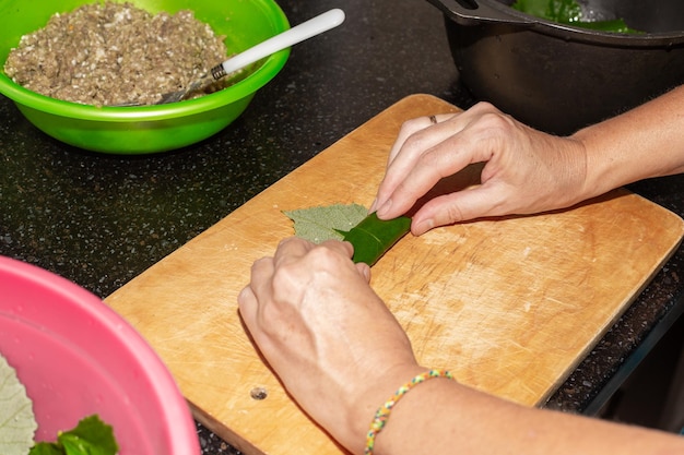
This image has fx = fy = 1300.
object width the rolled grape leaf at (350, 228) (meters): 0.040
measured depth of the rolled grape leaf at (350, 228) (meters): 0.923
